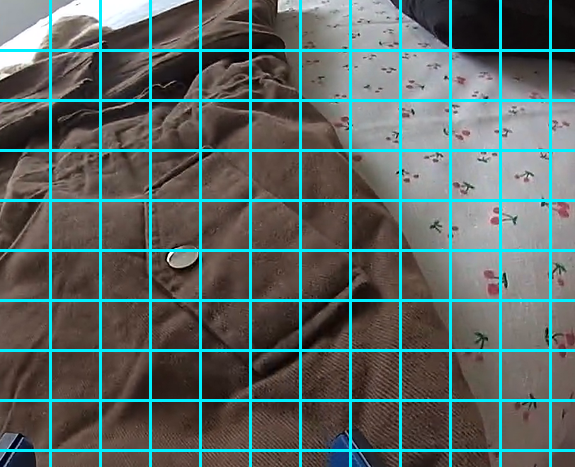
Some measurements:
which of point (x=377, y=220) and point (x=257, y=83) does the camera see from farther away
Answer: Point (x=257, y=83).
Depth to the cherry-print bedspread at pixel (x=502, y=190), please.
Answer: About 21.8 centimetres.
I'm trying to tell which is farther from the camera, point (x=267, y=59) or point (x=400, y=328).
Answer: Point (x=267, y=59).
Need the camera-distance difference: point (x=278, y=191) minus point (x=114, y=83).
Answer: About -17.3 centimetres.
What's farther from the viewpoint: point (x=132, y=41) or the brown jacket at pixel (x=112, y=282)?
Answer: Point (x=132, y=41).
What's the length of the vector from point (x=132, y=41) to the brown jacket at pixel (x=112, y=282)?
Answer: About 38.8 centimetres.
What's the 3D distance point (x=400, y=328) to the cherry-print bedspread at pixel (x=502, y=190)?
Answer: About 12.0 centimetres.
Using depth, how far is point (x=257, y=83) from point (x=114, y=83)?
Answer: About 17.8 centimetres.
